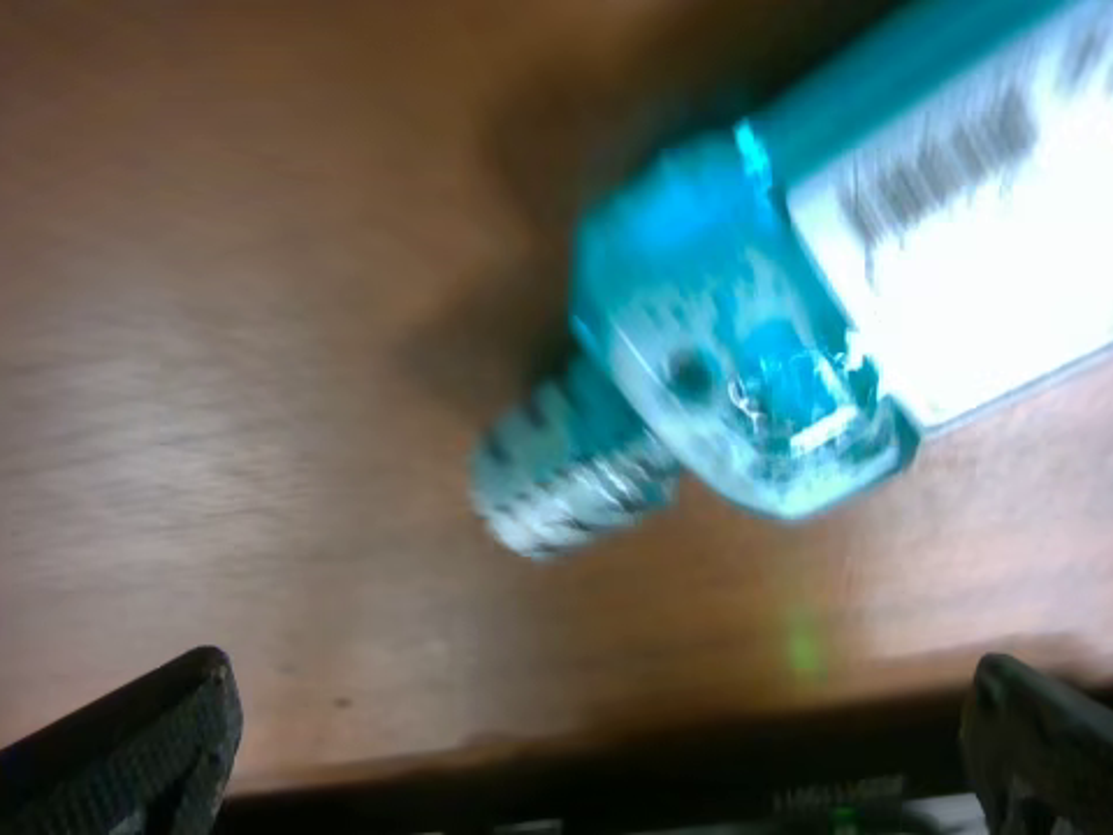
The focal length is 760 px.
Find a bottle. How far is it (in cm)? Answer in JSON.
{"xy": [1046, 170], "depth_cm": 10.1}
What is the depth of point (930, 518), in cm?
19.3
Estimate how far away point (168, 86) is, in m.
0.127
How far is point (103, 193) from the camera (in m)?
0.139
